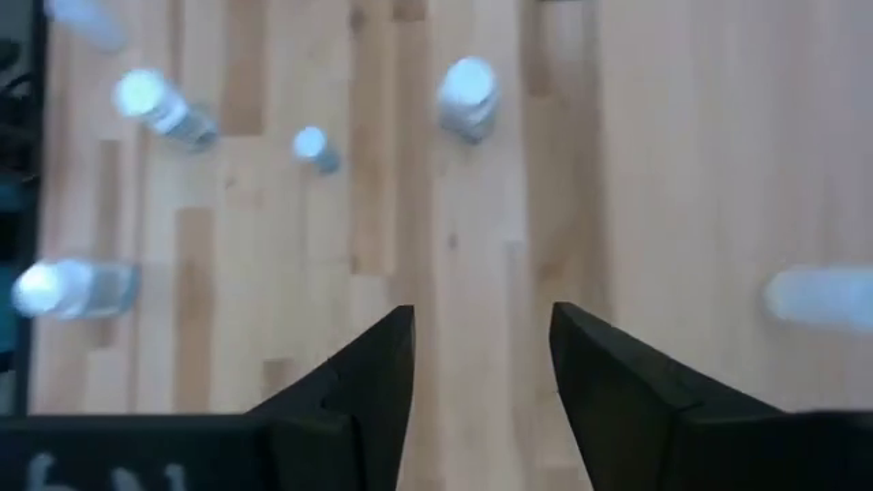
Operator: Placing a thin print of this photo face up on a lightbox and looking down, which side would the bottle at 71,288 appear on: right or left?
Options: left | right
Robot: left
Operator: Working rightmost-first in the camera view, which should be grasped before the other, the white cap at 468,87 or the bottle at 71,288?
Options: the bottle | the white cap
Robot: the white cap
